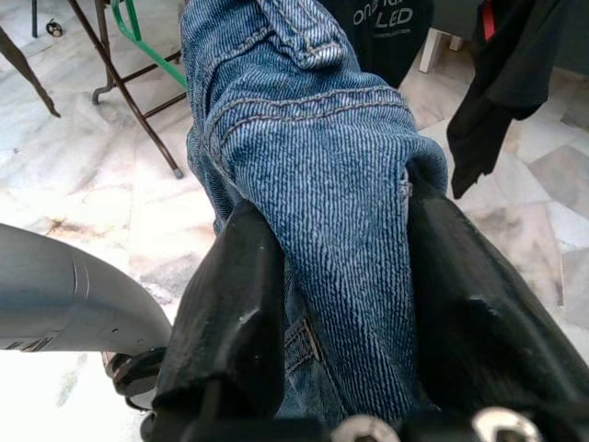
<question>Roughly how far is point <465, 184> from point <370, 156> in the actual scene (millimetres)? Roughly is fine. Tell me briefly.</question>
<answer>About 859mm apart.</answer>
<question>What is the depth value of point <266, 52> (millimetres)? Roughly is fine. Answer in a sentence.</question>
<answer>It's 104mm away.</answer>
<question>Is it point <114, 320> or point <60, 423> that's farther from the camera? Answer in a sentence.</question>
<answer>Point <60, 423> is farther.</answer>
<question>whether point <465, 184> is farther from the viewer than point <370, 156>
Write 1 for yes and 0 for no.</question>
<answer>1</answer>
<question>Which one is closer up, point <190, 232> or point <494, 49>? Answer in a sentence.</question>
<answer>The nearer one is point <494, 49>.</answer>
